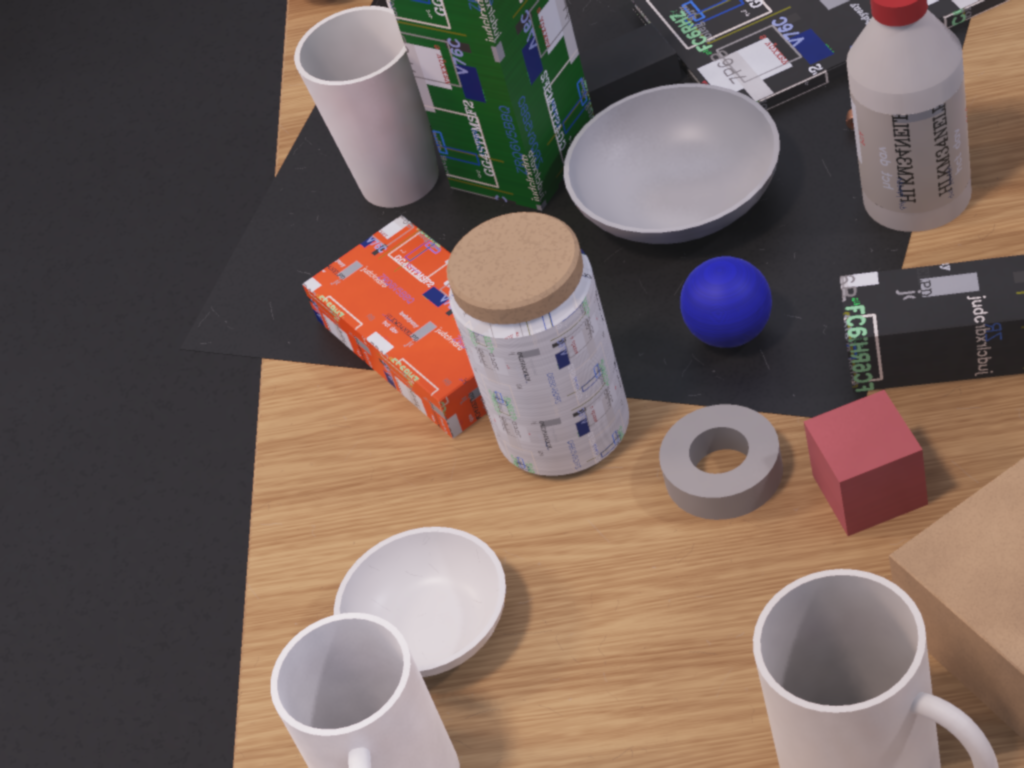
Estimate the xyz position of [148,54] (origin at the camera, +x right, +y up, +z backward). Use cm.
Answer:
(-54.3, 49.2, -298.1)

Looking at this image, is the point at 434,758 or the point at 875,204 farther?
the point at 875,204

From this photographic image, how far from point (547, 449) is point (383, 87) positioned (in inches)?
10.33

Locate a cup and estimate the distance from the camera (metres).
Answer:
[372, 104], 1.198 metres

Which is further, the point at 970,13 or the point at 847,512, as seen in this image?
the point at 970,13

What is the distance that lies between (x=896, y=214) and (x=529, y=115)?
225 mm

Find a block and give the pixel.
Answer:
[629, 66]

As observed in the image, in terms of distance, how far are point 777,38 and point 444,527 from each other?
1.359ft

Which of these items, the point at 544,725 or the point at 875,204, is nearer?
the point at 544,725

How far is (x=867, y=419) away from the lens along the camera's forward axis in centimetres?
101.5

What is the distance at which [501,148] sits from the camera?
121.1 centimetres

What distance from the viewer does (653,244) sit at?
47.13 inches

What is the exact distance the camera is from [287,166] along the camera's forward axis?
52.01 inches

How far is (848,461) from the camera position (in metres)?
1.000

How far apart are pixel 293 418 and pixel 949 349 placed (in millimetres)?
378

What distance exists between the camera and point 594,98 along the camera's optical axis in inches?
50.10

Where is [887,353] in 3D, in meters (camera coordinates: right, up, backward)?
(0.200, 0.016, -1.062)

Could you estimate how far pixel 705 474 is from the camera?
3.438 ft

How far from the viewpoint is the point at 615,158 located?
1.238 metres
